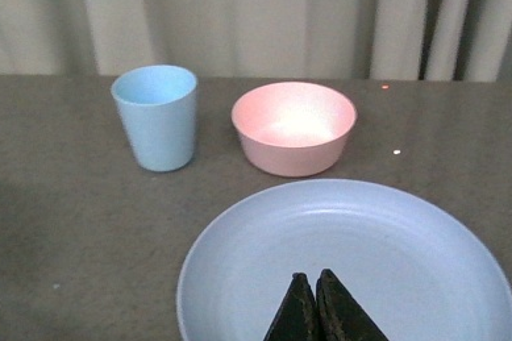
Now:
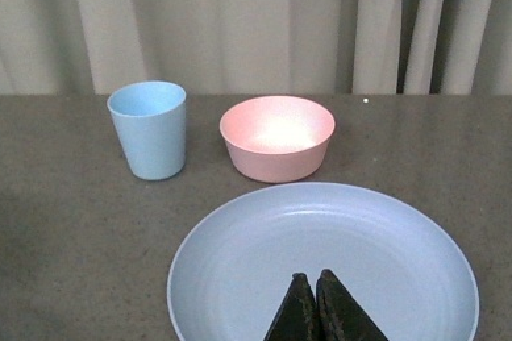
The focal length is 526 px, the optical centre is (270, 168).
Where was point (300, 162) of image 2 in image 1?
[318, 156]
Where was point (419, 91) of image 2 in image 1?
[441, 77]
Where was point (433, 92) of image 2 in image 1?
[457, 79]
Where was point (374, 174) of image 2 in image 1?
[396, 169]
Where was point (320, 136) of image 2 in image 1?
[339, 128]
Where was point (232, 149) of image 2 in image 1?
[244, 140]
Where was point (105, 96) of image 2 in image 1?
[110, 79]
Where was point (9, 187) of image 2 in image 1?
[8, 177]
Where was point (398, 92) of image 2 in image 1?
[419, 78]
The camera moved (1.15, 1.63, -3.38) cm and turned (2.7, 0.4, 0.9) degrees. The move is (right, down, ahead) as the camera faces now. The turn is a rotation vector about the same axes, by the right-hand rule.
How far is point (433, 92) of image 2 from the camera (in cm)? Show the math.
Same point in image 1: (457, 79)
Lens distortion: small
Corrected for the turn = (457, 79) rotated by (-2.7, -0.4, -0.9) degrees = (450, 102)
Shift in x = 450 - 433 = 17 px
Pixels from centre = 450 - 270 = 180 px
Depth = (focal length * move right - pixels from centre * move ahead) / shift = (526 * 1.15 - 180 * (-3.38)) / 17 = (604.9 - (-608.4)) / 17 = 1213.3 / 17 = 71.4 cm
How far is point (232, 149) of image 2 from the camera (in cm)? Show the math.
Same point in image 1: (244, 140)
Lens distortion: small
Corrected for the turn = (244, 140) rotated by (-2.7, -0.4, -0.9) degrees = (240, 165)
Shift in y = 165 - 149 = 16 px
Pixels from centre = 165 - 168 = -3 px
Depth = (focal length * move down - pixels from centre * move ahead) / shift = (526 * 1.63 - (-3) * (-3.38)) / 16 = (857.38 - 10.14) / 16 = 847.24 / 16 = 53.0 cm
